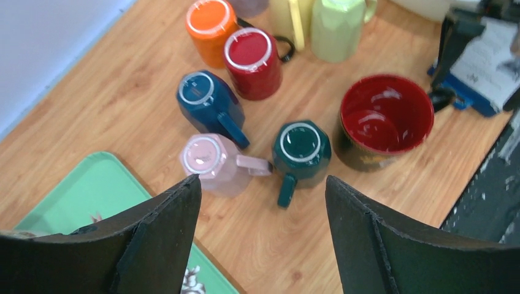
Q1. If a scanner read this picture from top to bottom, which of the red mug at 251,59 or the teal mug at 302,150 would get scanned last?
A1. the teal mug

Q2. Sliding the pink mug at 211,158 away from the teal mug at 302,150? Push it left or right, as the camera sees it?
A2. left

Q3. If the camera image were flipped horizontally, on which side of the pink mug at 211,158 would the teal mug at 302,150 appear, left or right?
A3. left

